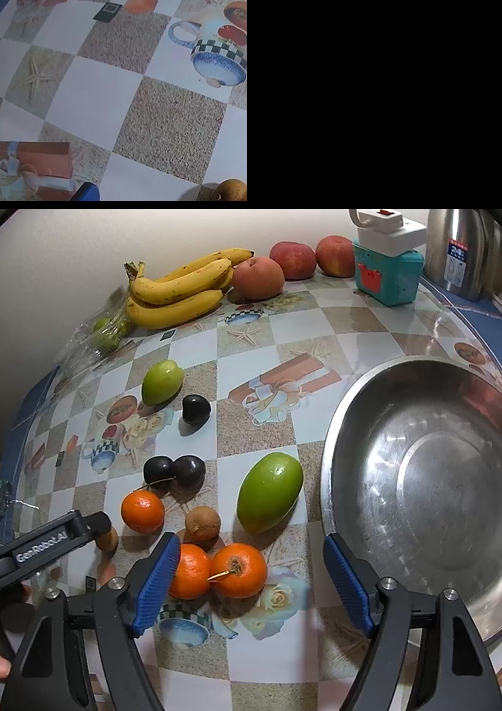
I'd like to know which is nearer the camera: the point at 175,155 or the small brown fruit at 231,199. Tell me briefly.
The small brown fruit at 231,199 is closest.

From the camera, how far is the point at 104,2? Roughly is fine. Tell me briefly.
It's about 19 centimeters away.

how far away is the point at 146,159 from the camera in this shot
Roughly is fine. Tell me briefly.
14 centimeters or so.

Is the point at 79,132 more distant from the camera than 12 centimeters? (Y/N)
Y

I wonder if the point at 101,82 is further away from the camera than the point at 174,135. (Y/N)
Y

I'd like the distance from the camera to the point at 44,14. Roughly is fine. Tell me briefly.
About 21 centimeters.

